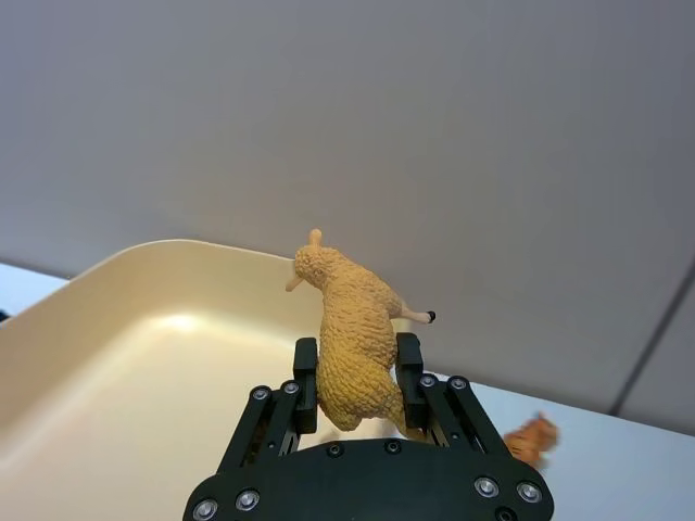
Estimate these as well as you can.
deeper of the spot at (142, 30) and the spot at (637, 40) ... The spot at (142, 30).
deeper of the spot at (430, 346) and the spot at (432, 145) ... The spot at (430, 346).
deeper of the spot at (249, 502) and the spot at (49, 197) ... The spot at (49, 197).
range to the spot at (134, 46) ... 318mm.
